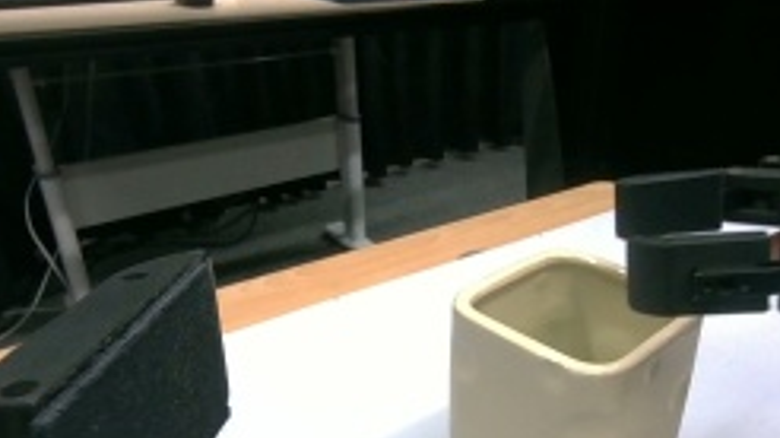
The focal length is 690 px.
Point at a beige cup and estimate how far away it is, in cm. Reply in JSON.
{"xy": [572, 366], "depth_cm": 23.9}
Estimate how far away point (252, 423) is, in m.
0.378
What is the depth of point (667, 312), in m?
0.208
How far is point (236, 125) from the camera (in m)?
2.134
